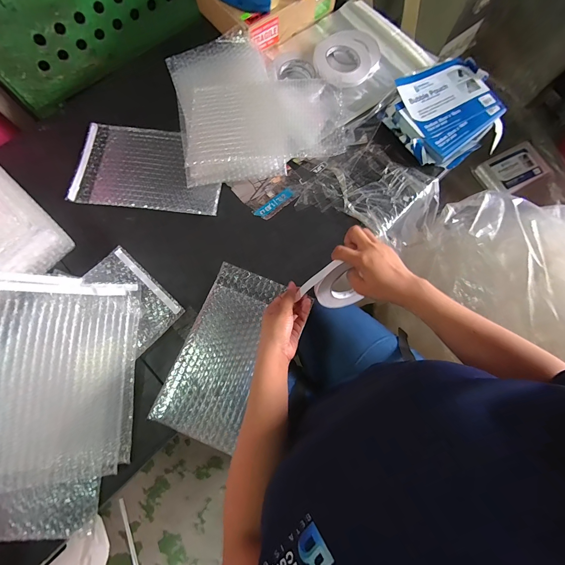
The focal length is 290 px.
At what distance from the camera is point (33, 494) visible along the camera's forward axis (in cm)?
46.1

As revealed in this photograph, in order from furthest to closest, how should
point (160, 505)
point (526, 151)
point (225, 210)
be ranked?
1. point (526, 151)
2. point (160, 505)
3. point (225, 210)

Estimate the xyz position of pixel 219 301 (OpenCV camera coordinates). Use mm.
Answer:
(-117, 35, 535)

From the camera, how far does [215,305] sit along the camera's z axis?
53.3cm

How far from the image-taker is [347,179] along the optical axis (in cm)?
60.8

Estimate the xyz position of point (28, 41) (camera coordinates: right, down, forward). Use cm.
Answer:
(-54.8, -52.1, 62.4)

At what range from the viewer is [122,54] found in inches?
29.80

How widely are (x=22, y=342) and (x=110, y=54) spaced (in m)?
0.743

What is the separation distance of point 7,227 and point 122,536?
1.225 m

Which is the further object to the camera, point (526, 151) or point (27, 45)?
point (526, 151)

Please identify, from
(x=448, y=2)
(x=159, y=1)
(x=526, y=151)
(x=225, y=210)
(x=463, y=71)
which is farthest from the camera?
(x=526, y=151)

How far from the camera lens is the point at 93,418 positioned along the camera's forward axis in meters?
0.463

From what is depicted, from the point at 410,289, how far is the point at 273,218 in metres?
0.308

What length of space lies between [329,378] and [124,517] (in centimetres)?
112.8

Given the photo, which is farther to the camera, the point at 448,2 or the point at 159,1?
the point at 448,2

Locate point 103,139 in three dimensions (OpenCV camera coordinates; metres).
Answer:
(-0.382, -0.306, 0.616)

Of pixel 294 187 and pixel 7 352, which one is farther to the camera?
pixel 294 187

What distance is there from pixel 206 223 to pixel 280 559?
1.680 feet

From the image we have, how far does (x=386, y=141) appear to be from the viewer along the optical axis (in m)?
0.635

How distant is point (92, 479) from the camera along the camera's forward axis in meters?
0.458

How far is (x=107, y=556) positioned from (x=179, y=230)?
1265mm

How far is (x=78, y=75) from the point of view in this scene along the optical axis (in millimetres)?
730

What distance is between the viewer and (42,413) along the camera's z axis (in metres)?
0.439
